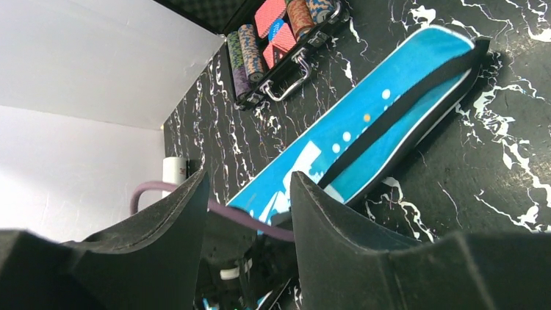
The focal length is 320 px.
> In gripper-forward terms, how far away is the black strap at pixel (466, 62) from the tips? I need it in centimetres.
18.3 centimetres
> In the left-right direction, how far is the black strap at pixel (466, 62) from the fingers? I need it in centimetres.
right 21.7 centimetres
